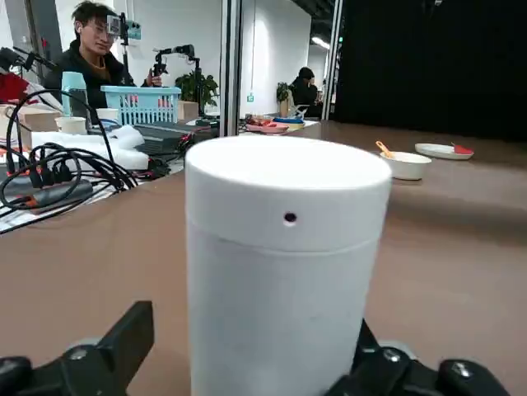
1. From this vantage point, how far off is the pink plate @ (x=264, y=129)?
Roughly 138.2 cm from the viewpoint.
